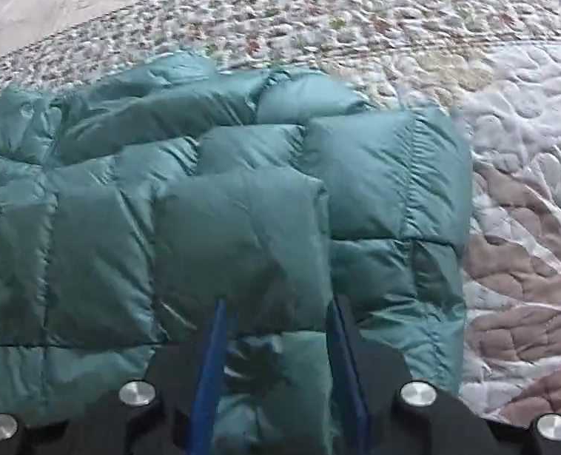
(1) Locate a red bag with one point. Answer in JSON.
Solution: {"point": null}
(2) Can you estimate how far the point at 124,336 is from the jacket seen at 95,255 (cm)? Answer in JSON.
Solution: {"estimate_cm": 4}
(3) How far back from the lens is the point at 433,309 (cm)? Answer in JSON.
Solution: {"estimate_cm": 17}
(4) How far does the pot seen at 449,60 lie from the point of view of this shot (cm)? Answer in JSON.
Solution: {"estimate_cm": null}
